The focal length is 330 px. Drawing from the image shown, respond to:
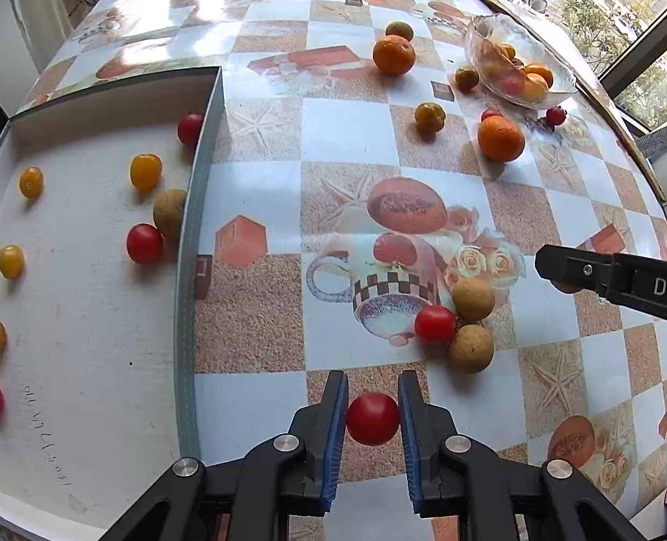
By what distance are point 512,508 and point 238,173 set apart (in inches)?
8.13

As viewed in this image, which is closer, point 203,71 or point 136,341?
point 136,341

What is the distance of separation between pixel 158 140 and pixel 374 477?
247 mm

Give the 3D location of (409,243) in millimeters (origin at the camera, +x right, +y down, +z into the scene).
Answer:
(45, -17, 194)

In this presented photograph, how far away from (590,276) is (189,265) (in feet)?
0.624

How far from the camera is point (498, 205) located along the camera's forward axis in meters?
0.215

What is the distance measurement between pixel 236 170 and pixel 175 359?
0.122 meters

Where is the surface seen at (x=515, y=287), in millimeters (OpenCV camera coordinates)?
(119, 10, 195)

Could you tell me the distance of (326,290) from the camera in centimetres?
17.8

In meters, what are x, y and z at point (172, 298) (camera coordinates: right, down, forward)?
(-0.086, 0.013, 0.161)

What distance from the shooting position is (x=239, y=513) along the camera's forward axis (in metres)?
0.052

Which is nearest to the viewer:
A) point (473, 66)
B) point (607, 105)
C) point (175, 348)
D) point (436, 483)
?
point (436, 483)

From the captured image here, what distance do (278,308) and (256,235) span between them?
43 mm

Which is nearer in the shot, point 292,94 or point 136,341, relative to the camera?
point 136,341

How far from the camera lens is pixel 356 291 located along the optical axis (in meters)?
0.180

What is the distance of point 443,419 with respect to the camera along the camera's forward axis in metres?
0.087

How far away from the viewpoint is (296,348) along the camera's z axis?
6.55 inches

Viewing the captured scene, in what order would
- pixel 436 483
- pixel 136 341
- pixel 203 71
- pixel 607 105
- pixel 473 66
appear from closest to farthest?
pixel 436 483 → pixel 136 341 → pixel 203 71 → pixel 473 66 → pixel 607 105

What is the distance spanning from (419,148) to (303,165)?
8.4cm

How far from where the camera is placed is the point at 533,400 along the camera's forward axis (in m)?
0.170

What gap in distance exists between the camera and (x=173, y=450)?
13.6 cm

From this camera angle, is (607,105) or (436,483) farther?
(607,105)

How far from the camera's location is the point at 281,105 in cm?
21.8
